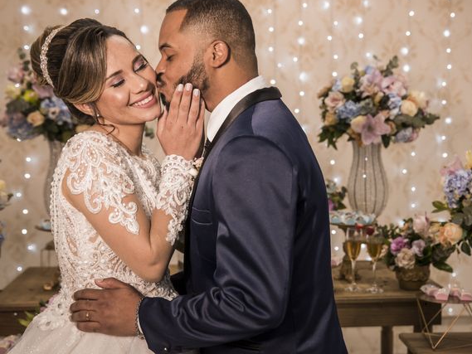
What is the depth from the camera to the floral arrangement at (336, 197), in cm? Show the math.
Edge pixels: (333, 179), (337, 210)
Real size across the view: about 17.6 cm
Size in the image = sqrt((337 - 333)^2 + (210 - 179)^2) = 31 px
Focal length: about 650 px
Distance from the camera = focal length * real size / size in the image = 650 * 17.6 / 31 = 369.0 cm
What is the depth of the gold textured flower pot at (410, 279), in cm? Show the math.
Edge pixels: (395, 275), (429, 275)
Real size across the view: about 16.2 cm
Size in the image = 429 - 395 = 34 px
Distance from the camera = focal length * real size / size in the image = 650 * 16.2 / 34 = 309.7 cm
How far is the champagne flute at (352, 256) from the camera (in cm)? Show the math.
Edge pixels: (354, 228), (349, 290)
Real size across the view: about 29.9 cm
Size in the image = sqrt((354 - 349)^2 + (290 - 228)^2) = 62 px
Distance from the camera = focal length * real size / size in the image = 650 * 29.9 / 62 = 313.5 cm
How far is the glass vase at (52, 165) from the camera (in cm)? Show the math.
Edge pixels: (61, 142), (46, 213)
Real size across the view: about 37.2 cm
Size in the image = sqrt((61 - 46)^2 + (213 - 142)^2) = 73 px
Distance from the camera = focal length * real size / size in the image = 650 * 37.2 / 73 = 331.2 cm
